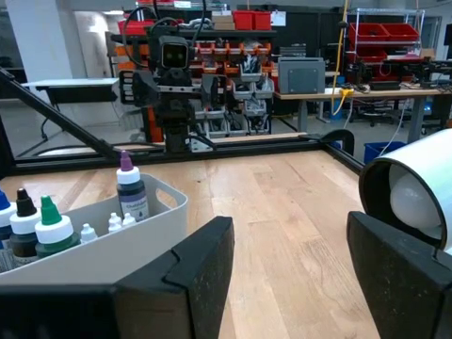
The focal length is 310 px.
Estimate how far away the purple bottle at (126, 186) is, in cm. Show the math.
Real size ≈ 3.1 cm
Edge pixels: (117, 188), (143, 184)
Size in pixels = √((143 − 117)² + (188 − 184)²) = 26 px
Distance = focal length × real size / size in pixels = 310 × 3.1 / 26 = 37.0 cm
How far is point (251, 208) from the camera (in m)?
0.493
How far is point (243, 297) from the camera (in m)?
0.315
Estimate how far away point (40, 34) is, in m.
3.829
